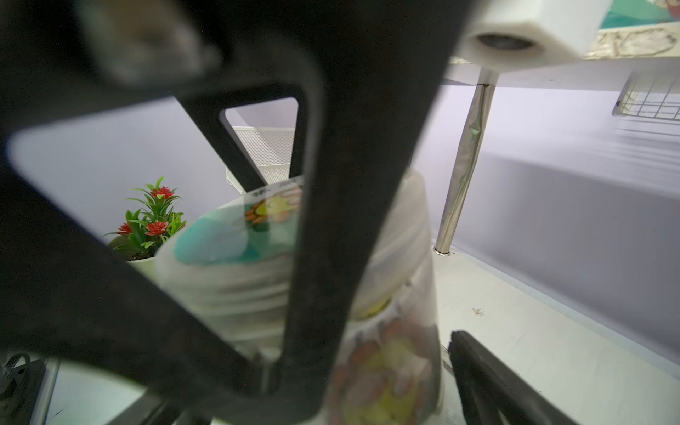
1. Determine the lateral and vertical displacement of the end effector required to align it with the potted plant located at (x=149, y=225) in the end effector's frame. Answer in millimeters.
Left: 261mm; down: 80mm.
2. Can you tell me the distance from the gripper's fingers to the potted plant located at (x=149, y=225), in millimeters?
351mm.
